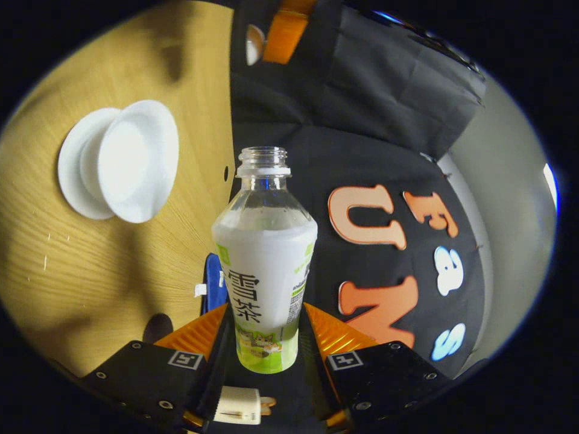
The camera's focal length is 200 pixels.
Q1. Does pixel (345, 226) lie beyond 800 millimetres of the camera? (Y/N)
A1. N.

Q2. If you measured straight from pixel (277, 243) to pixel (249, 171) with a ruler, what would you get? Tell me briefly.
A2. Roughly 41 millimetres.

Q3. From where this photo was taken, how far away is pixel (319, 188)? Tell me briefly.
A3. Roughly 653 millimetres from the viewpoint.

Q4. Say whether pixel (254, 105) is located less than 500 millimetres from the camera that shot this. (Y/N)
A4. N.

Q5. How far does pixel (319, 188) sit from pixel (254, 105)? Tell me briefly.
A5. Just about 540 millimetres.

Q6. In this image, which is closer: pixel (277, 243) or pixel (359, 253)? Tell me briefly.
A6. Pixel (277, 243) is in front.

